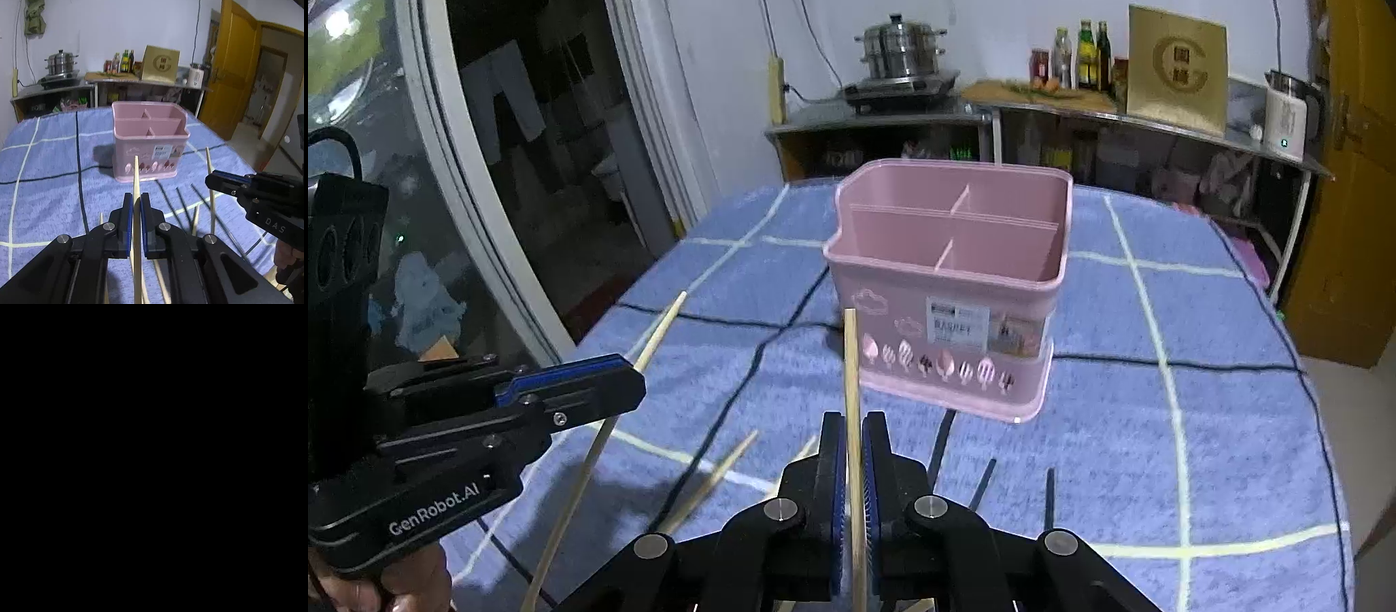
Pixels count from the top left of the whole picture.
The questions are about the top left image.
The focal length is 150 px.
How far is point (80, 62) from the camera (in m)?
1.202
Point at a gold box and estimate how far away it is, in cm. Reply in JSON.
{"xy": [160, 65], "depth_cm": 103.5}
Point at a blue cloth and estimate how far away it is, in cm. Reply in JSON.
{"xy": [42, 183], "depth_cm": 27.7}
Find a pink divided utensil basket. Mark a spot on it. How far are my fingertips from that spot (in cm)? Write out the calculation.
Where the fingertips would meet: at (137, 197), depth: about 13.1 cm
Pink divided utensil basket: at (150, 144), depth: about 26.8 cm
Forward = object depth - fingertip depth = 26.8 - 13.1 = 13.7 cm
Right of the fingertips: about 2.3 cm
Down from the fingertips: about -6.0 cm
Total distance = sqrt(forward^2 + right^2 + down^2) = sqrt(13.7^2 + 2.3^2 + (-6.0)^2) = 15.1 cm
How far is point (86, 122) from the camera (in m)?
0.487
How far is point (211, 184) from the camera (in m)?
0.152
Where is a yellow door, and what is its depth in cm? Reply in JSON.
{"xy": [229, 69], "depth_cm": 119.8}
